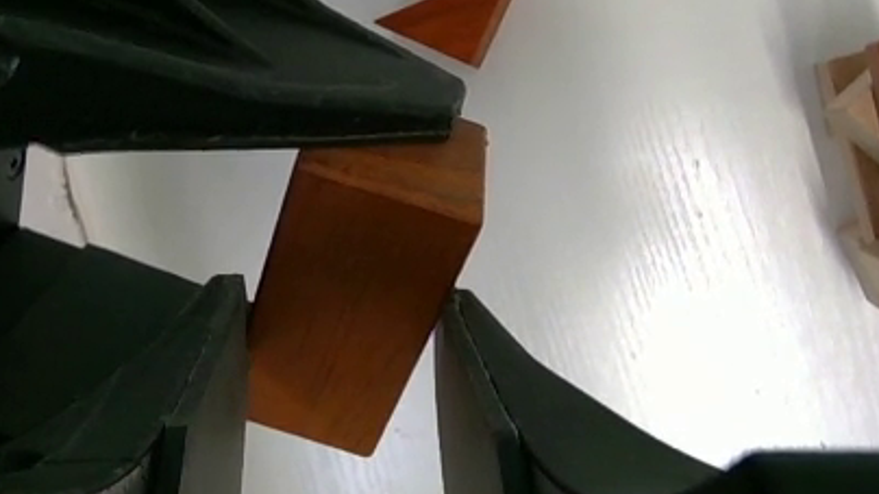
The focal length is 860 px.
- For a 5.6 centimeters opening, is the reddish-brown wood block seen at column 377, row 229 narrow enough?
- Yes.
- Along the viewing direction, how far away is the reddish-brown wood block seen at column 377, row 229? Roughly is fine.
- The range from the camera to the reddish-brown wood block seen at column 377, row 229 is 5 inches.
